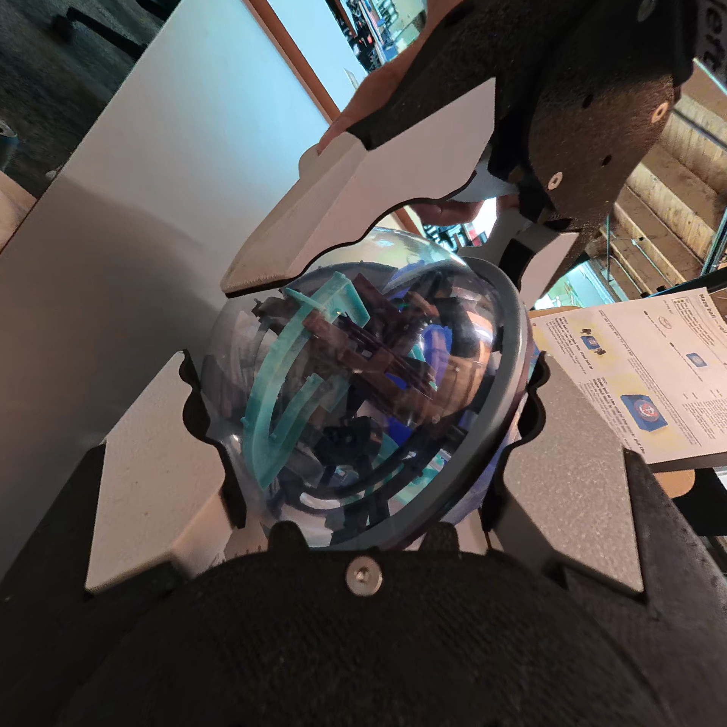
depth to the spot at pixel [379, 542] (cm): 9
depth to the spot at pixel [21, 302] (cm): 13
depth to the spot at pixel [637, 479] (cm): 7
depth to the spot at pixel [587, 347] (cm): 53
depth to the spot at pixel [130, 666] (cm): 4
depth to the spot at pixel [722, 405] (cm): 46
